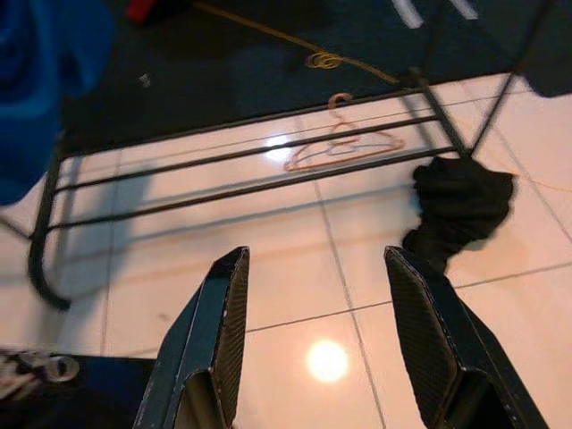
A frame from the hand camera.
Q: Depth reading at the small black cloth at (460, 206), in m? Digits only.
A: 0.83
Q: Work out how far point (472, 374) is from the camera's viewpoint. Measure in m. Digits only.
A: 0.07
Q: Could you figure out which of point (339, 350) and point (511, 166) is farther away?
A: point (511, 166)
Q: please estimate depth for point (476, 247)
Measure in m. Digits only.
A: 0.91
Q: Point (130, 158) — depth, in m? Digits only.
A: 1.06
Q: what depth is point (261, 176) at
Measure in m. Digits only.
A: 1.01
